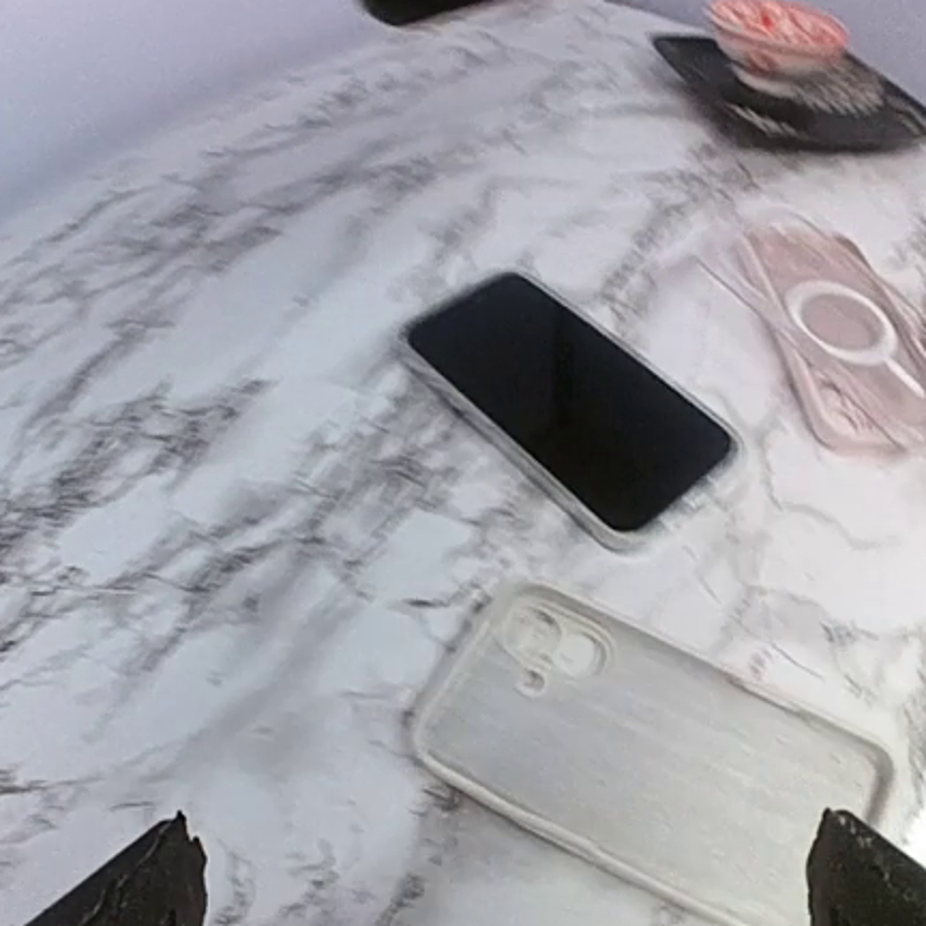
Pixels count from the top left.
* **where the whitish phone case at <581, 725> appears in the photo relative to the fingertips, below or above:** Above.
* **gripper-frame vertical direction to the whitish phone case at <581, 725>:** Down.
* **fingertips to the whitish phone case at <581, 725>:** 133 mm.
